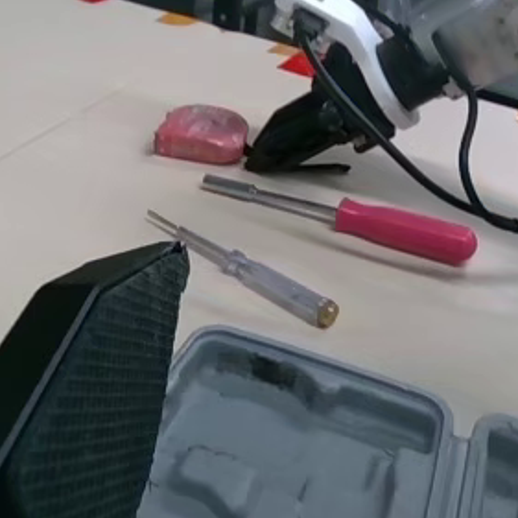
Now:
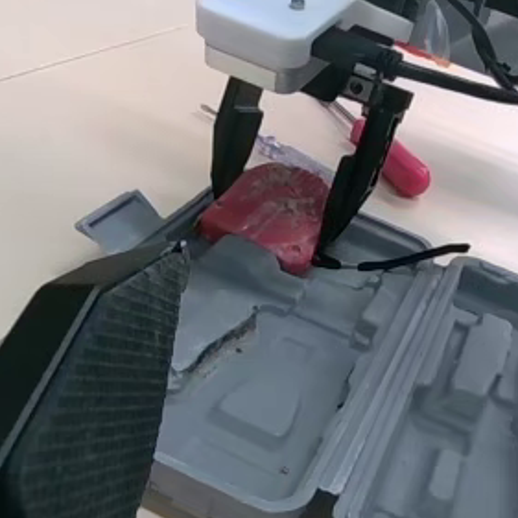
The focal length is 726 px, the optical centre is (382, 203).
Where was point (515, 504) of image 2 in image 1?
out of view
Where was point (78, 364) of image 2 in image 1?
on the gripper
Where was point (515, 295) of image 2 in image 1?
out of view
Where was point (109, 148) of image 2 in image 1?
hidden
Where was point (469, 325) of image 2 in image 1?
out of view
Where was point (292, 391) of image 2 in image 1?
out of view
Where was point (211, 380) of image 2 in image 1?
out of view
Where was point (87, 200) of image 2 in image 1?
hidden
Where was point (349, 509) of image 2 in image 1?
out of view
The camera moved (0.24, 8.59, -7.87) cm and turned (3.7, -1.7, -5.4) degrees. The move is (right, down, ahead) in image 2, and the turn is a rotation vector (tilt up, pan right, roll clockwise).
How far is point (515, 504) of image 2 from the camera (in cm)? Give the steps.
In image 1: out of view, so can't triangulate
Estimated depth ~ 25.7 cm
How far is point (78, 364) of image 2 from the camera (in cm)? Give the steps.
In image 1: it moves with the camera, so can't triangulate
Estimated depth ~ 6.6 cm
